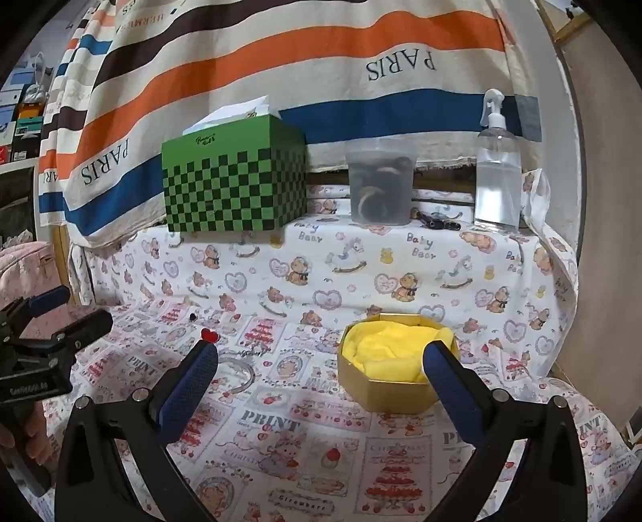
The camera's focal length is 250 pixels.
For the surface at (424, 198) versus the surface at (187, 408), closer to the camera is the surface at (187, 408).
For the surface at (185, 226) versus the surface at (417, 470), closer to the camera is the surface at (417, 470).
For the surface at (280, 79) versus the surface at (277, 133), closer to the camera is the surface at (277, 133).
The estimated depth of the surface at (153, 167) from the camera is 32 cm.
